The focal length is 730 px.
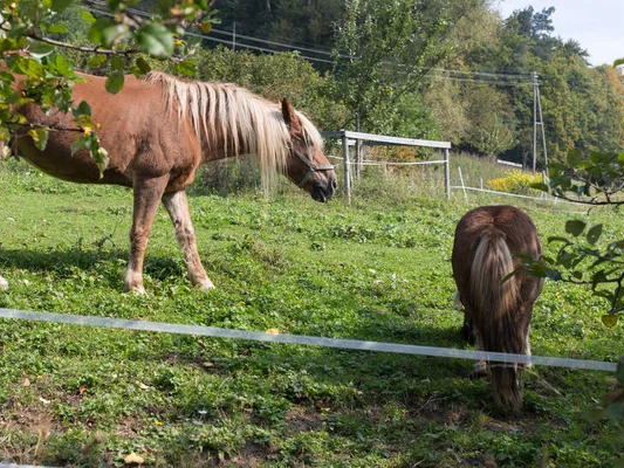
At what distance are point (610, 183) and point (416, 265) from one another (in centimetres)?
691

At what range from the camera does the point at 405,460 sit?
452cm

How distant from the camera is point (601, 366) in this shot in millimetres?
4162

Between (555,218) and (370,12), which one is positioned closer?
(555,218)

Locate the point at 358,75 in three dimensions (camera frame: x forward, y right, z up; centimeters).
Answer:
(2186, 139, 472)

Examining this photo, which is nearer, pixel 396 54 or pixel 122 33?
pixel 122 33

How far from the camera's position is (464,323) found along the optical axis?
683cm

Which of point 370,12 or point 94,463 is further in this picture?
point 370,12

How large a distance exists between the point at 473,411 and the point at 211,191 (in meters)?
12.1

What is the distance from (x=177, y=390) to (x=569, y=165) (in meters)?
3.11

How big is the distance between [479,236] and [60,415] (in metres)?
3.32

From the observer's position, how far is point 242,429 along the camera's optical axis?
4.63 metres

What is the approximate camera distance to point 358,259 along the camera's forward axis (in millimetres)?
9882

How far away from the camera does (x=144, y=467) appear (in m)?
4.18

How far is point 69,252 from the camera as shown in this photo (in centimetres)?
792

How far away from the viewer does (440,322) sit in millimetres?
7210

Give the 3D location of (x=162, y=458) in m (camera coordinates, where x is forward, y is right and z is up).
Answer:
(4.26, -0.87, -1.31)

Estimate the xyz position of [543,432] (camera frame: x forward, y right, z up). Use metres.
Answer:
(5.10, 1.60, -1.37)

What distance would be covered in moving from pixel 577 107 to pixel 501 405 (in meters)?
72.9

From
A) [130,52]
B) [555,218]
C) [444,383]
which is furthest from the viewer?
[555,218]

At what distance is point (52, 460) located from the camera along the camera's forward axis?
4066mm

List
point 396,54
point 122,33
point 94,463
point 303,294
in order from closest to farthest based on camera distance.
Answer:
point 122,33, point 94,463, point 303,294, point 396,54

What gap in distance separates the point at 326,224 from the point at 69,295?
20.4 ft
